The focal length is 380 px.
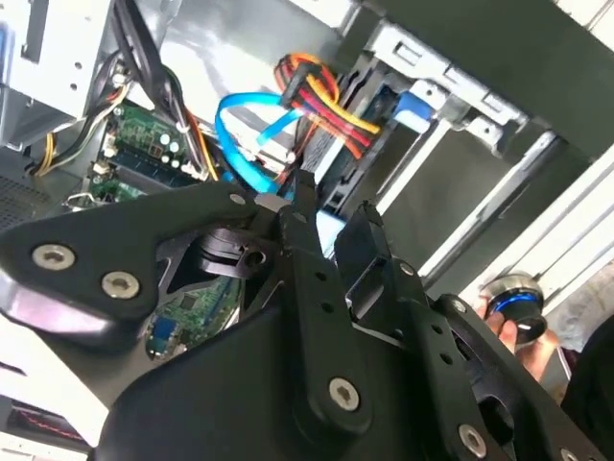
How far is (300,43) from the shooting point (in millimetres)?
305

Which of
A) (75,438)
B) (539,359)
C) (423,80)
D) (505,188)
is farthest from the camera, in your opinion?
(539,359)

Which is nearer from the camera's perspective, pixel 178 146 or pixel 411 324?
pixel 411 324

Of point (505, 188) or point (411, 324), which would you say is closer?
point (411, 324)

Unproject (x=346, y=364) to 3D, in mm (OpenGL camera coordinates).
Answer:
(8, -25, -69)

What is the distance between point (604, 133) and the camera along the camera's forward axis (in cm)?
16.8

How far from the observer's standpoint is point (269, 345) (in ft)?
0.242

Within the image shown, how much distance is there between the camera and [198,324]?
1.480 ft

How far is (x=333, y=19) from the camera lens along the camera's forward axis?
5.84 inches

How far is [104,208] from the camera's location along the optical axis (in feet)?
0.261

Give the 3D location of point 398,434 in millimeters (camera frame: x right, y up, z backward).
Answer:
(17, -38, -69)

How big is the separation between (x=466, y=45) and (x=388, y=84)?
0.042 metres

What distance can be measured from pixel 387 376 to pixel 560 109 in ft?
0.488

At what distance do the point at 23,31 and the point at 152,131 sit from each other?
17.0 cm

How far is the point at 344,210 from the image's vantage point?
21.2 cm

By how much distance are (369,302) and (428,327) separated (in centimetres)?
3.1

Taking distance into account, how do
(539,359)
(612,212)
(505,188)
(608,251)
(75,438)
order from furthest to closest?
1. (539,359)
2. (608,251)
3. (612,212)
4. (75,438)
5. (505,188)

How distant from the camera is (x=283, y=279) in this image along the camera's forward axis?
92 mm

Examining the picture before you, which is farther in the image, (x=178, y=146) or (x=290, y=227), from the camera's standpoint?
(x=178, y=146)

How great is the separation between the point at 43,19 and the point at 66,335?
15.3cm

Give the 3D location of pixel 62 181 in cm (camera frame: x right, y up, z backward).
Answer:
(-22.1, 4.3, -34.4)

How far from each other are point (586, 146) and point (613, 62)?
0.035 m

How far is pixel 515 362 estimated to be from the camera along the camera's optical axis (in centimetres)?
10.1
